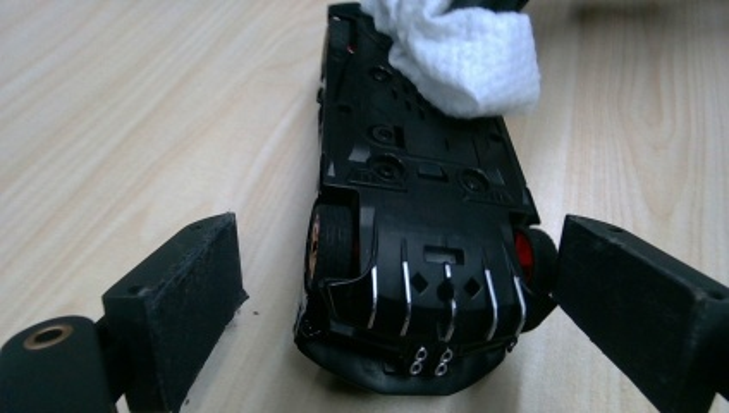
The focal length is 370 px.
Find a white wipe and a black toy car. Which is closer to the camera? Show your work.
White wipe: at (461, 52), depth ≈ 11.2 cm
Black toy car: at (428, 265), depth ≈ 8.0 cm
Depths: 8.0 < 11.2
Answer: black toy car
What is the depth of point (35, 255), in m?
0.135
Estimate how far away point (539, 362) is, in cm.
11.6
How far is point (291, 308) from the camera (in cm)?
12.5
